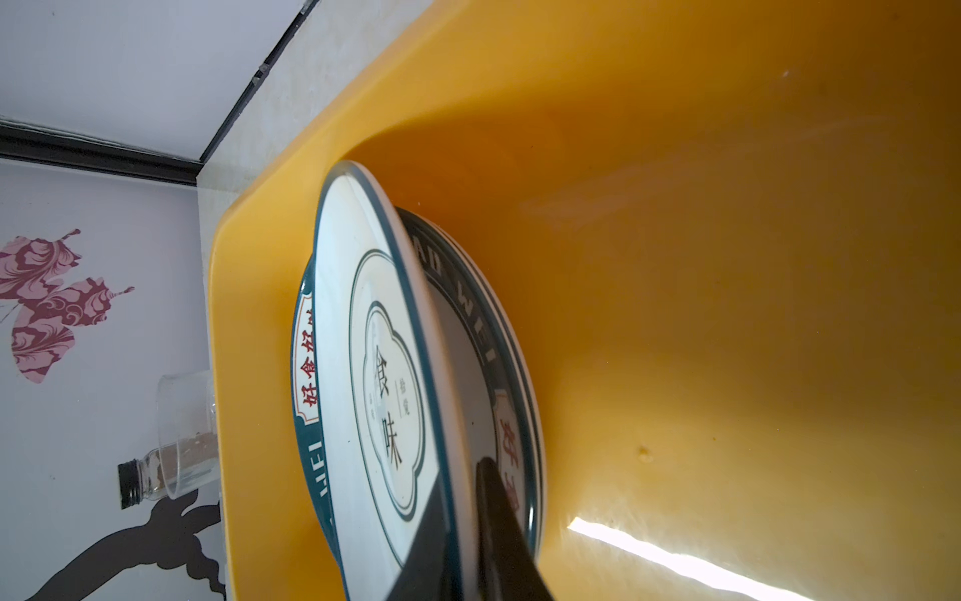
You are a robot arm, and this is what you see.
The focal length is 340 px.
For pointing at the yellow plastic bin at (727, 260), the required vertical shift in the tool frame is up.
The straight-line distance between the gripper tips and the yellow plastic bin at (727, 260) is 9.6 cm.
